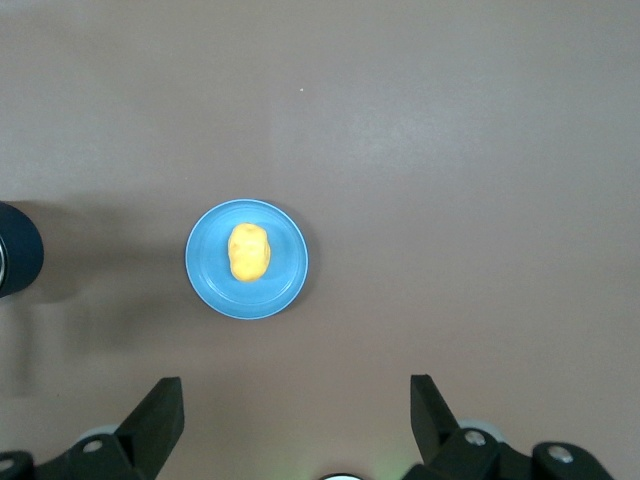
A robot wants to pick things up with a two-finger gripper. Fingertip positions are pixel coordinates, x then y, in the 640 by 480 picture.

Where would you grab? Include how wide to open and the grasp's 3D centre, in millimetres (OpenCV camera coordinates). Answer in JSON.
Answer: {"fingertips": [[225, 252], [276, 250]], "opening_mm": 82, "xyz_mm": [-114, 16, 616]}

